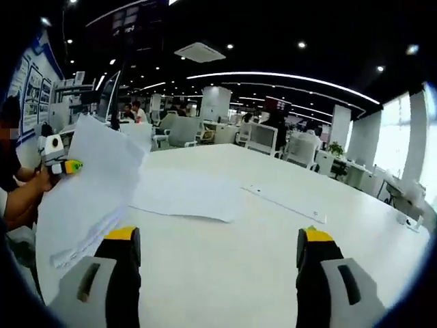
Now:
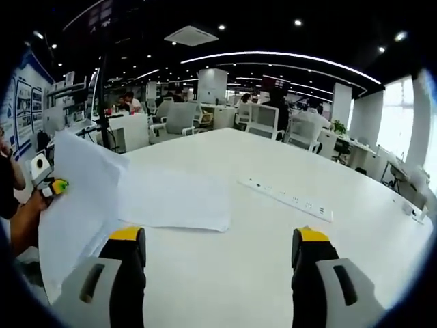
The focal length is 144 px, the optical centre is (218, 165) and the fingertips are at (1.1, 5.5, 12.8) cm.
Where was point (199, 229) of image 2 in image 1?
[207, 219]
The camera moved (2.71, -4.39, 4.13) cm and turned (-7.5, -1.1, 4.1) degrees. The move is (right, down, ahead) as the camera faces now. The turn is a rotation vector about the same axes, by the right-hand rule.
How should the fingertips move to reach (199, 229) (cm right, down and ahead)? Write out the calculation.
Same point in image 1: (207, 219)
Lens distortion: too large to triangulate
Estimated depth ~ 24.7 cm
Right of the camera ~ -3.7 cm
Down from the camera ~ 11.8 cm
Offset = (right, down, depth) - fingertips = (-3.7, 11.8, 24.7) - (1.1, 5.5, 12.8) = (-4.8, 6.3, 11.9) cm
Between the fingers? no
